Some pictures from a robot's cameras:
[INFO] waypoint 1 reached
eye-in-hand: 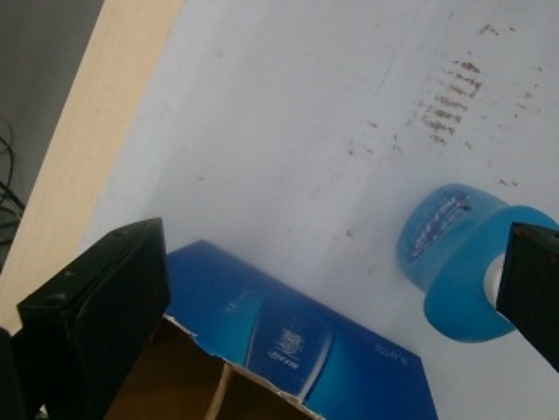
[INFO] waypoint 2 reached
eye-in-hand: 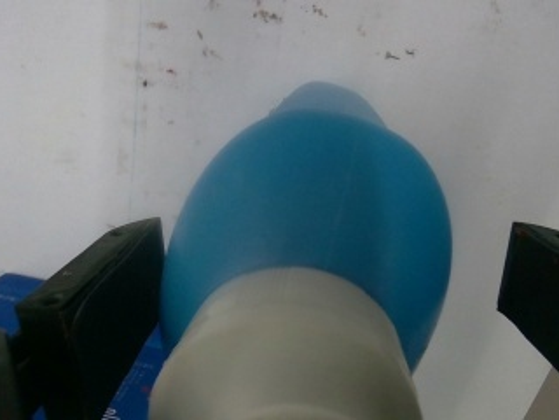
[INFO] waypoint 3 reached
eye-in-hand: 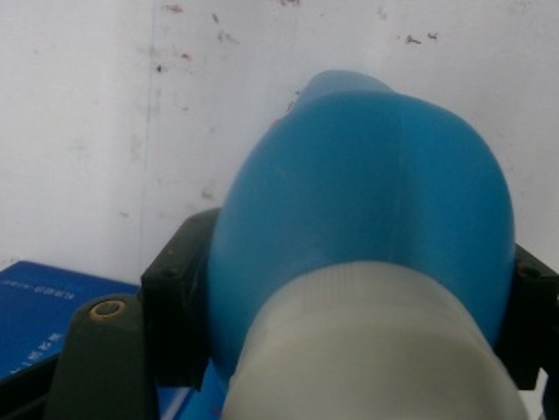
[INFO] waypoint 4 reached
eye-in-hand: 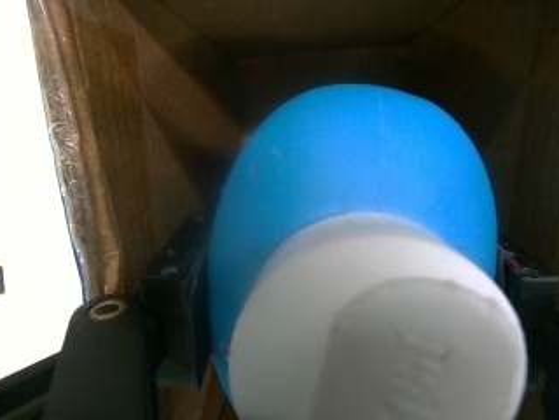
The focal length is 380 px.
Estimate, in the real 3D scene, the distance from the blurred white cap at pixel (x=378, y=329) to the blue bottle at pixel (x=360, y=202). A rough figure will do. 26 mm
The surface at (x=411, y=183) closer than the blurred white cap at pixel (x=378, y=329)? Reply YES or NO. NO
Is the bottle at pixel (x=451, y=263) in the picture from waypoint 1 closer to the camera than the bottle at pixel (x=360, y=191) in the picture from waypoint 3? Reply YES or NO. NO
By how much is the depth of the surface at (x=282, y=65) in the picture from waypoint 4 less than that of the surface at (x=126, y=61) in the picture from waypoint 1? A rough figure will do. 196 mm
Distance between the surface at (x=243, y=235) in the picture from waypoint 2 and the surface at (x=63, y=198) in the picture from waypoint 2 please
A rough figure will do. 203 mm
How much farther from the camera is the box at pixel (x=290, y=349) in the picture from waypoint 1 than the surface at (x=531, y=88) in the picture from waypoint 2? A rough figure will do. 66 mm
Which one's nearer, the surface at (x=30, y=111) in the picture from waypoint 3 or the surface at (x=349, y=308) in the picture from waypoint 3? The surface at (x=349, y=308) in the picture from waypoint 3
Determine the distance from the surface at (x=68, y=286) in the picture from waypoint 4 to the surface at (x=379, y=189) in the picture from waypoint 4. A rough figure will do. 283 mm
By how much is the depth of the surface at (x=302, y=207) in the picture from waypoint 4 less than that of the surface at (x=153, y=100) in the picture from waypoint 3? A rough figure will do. 140 mm
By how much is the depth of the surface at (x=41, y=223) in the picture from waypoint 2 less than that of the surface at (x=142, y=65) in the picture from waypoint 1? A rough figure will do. 175 mm
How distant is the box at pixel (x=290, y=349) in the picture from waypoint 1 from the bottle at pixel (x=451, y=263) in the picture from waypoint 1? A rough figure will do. 130 mm
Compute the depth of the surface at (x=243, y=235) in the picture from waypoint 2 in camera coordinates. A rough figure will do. 74 mm
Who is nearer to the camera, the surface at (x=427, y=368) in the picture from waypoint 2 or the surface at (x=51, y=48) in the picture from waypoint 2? The surface at (x=51, y=48) in the picture from waypoint 2
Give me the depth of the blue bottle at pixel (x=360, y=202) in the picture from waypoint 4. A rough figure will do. 70 mm
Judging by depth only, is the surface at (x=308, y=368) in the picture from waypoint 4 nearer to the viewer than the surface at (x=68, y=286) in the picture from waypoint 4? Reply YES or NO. YES
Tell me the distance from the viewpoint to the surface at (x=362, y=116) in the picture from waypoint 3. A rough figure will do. 77 mm
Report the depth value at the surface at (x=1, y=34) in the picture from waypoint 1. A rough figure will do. 1521 mm
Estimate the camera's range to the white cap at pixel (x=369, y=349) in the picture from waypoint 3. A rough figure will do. 50 mm
